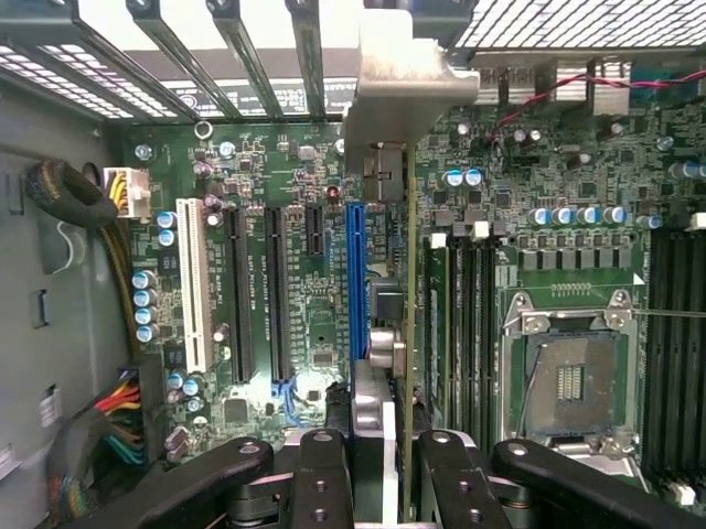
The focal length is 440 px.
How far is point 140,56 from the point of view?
0.449ft

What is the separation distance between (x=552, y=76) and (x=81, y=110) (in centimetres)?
20.9

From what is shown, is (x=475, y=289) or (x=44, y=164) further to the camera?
(x=475, y=289)

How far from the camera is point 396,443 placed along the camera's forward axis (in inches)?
4.45

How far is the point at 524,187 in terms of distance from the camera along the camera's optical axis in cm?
22.7

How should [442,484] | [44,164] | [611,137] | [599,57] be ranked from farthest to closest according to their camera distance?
[611,137]
[599,57]
[44,164]
[442,484]

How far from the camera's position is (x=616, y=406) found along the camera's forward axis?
0.784ft

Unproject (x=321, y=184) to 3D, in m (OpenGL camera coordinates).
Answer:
(-0.016, 0.044, -0.223)

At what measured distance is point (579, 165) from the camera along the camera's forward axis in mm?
220

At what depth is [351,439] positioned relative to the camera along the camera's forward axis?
0.11 m

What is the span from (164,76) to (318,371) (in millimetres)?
154

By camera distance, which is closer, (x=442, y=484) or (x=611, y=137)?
(x=442, y=484)

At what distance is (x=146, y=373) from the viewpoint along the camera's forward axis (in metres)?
0.21

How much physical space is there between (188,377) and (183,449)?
0.04 metres

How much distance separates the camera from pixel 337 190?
22.0cm

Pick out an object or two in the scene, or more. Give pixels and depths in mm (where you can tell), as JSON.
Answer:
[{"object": "gpu", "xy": [410, 276]}, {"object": "silvery metal bracket", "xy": [397, 83]}, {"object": "green motherboard", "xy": [297, 320], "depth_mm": 228}, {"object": "CPU socket", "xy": [567, 381], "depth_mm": 238}]

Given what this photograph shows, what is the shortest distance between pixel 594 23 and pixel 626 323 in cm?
15.2

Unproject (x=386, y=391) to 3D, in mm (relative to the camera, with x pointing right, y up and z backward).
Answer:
(10, -35, -125)
